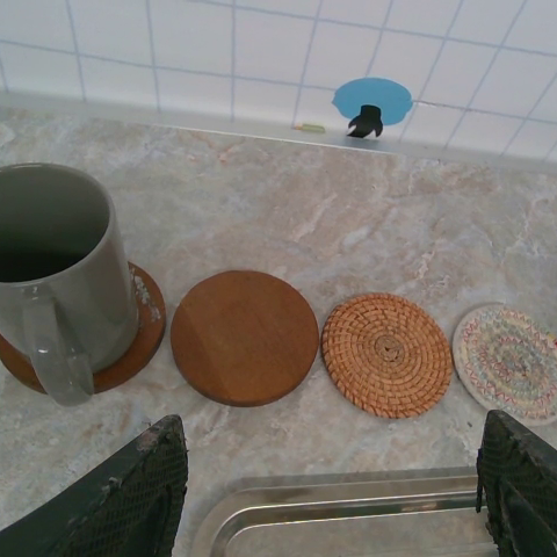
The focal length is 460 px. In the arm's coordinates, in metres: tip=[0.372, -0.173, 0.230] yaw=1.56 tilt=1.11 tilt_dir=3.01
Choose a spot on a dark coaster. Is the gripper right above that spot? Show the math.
Dark coaster: pixel (134, 348)
Going straight down, the gripper lands at: (249, 543)
Offset right in the image ≈ -0.091 m
Offset up in the image ≈ 0.115 m
Image right, in the arm's axes = (cos(yaw), sin(yaw)) = (cos(1.56), sin(1.56)) = (0.011, 1.000)
Image up, in the arm's axes = (-sin(yaw), cos(yaw)) = (-1.000, 0.011)
Move = offset right × image right + offset up × image up = -0.091 × (0.011, 1.000) + 0.115 × (-1.000, 0.011) = (-0.116, -0.090) m
Target = tip + move = (0.372, -0.173) + (-0.116, -0.090) = (0.256, -0.263) m
Distance to move = √((-0.116)² + (-0.090)²) = 0.147 m
Lined up (within 0.02 m)? 0.147 ≥ 0.02, so no
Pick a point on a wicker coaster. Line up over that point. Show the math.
Wicker coaster: pixel (386, 353)
Going straight down, the gripper lands at: (249, 543)
Offset right in the image ≈ 0.096 m
Offset up in the image ≈ 0.133 m
Image right, in the arm's axes = (cos(yaw), sin(yaw)) = (cos(1.56), sin(1.56)) = (0.011, 1.000)
Image up, in the arm's axes = (-sin(yaw), cos(yaw)) = (-1.000, 0.011)
Move = offset right × image right + offset up × image up = 0.096 × (0.011, 1.000) + 0.133 × (-1.000, 0.011) = (-0.132, 0.097) m
Target = tip + move = (0.372, -0.173) + (-0.132, 0.097) = (0.240, -0.076) m
Distance to move = √((-0.132)² + 0.097²) = 0.164 m
Already lined up (within 0.02 m)? 0.164 ≥ 0.02, so no
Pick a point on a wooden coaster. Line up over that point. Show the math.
Wooden coaster: pixel (244, 335)
Going straight down, the gripper lands at: (249, 543)
Offset right in the image ≈ -0.017 m
Offset up in the image ≈ 0.133 m
Image right, in the arm's axes = (cos(yaw), sin(yaw)) = (cos(1.56), sin(1.56)) = (0.011, 1.000)
Image up, in the arm's axes = (-sin(yaw), cos(yaw)) = (-1.000, 0.011)
Move = offset right × image right + offset up × image up = -0.017 × (0.011, 1.000) + 0.133 × (-1.000, 0.011) = (-0.133, -0.016) m
Target = tip + move = (0.372, -0.173) + (-0.133, -0.016) = (0.239, -0.189) m
Distance to move = √((-0.133)² + (-0.016)²) = 0.134 m
Already lined up (within 0.02 m)? 0.134 ≥ 0.02, so no
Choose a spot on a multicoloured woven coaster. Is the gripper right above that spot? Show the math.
Multicoloured woven coaster: pixel (512, 361)
Going straight down, the gripper lands at: (249, 543)
Offset right in the image ≈ 0.204 m
Offset up in the image ≈ 0.134 m
Image right, in the arm's axes = (cos(yaw), sin(yaw)) = (cos(1.56), sin(1.56)) = (0.011, 1.000)
Image up, in the arm's axes = (-sin(yaw), cos(yaw)) = (-1.000, 0.011)
Move = offset right × image right + offset up × image up = 0.204 × (0.011, 1.000) + 0.134 × (-1.000, 0.011) = (-0.132, 0.205) m
Target = tip + move = (0.372, -0.173) + (-0.132, 0.205) = (0.240, 0.032) m
Distance to move = √((-0.132)² + 0.205²) = 0.244 m
Lined up (within 0.02 m)? 0.244 ≥ 0.02, so no
